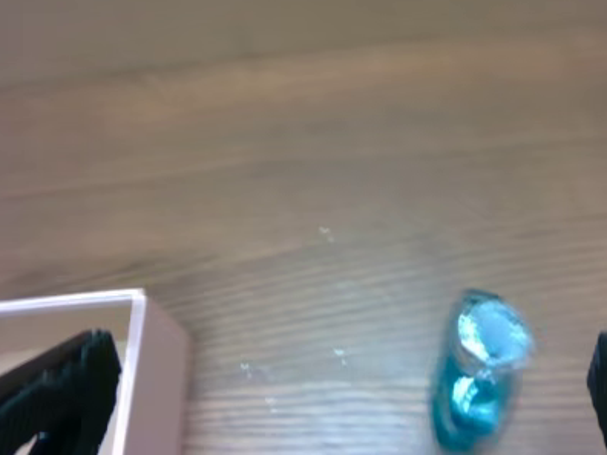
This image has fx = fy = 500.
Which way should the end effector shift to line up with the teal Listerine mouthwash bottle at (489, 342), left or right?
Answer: right
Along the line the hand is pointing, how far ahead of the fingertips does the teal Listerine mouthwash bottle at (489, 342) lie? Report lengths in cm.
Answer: 10.3
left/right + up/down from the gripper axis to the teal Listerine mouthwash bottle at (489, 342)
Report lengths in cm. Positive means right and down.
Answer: (6.4, 9.1)
